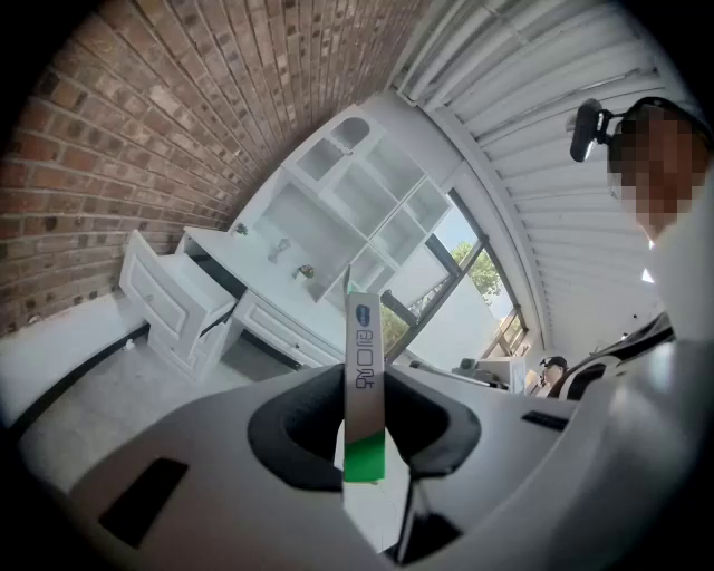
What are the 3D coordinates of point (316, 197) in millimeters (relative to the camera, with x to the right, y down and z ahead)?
(-271, -539, 962)

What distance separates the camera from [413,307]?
1.93 metres

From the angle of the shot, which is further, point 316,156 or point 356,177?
point 356,177

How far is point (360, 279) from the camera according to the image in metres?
1.38

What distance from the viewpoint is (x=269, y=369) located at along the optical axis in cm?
118.4

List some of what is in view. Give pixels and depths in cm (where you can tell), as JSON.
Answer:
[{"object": "box", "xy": [365, 380], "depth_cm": 9.3}, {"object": "drawer", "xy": [169, 293]}]

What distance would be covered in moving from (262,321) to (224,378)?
0.71 metres

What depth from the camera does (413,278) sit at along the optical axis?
1841 mm

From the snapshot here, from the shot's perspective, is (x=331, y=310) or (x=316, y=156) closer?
(x=316, y=156)

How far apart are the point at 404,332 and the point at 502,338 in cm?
223.9

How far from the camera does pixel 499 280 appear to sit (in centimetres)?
221.7

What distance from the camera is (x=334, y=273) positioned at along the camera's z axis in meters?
1.32

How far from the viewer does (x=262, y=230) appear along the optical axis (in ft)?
3.65

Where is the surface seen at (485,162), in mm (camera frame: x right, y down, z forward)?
(1317, -1282, 1280)

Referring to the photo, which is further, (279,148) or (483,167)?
(483,167)

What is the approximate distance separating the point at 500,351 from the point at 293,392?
4.02 m

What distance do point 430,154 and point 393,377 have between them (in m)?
1.89

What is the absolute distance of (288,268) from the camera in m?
1.14
